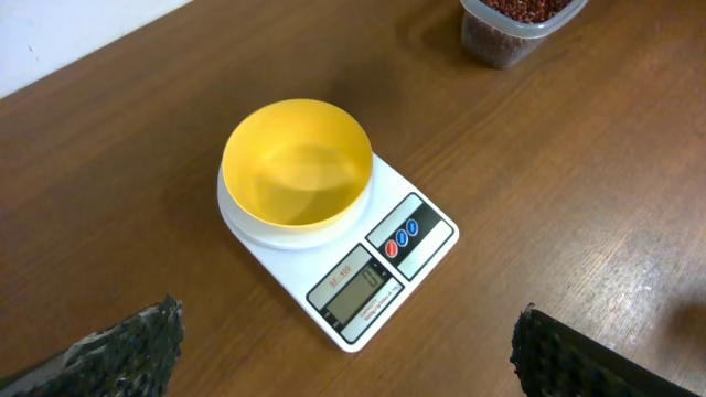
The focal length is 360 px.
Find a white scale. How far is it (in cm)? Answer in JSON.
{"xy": [349, 277], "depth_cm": 30.9}
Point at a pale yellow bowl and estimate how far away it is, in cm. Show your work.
Location: (298, 154)
Endpoints: (288, 229), (306, 100)
Apparent span = sqrt((306 - 288)^2 + (229 - 100)^2) = 130 px
Actual span ≈ 11.3 cm
Distance = focal length * actual span / apparent span = 360 * 11.3 / 130 = 31.3 cm
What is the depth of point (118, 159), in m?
0.380
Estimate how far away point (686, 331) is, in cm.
31.7
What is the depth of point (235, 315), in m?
0.312
